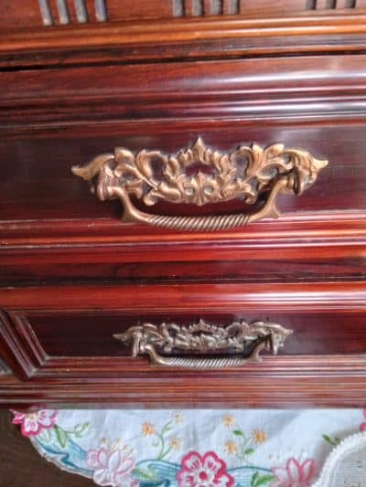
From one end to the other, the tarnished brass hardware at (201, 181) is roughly 13 centimeters.
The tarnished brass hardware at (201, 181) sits 44 centimeters from the camera.
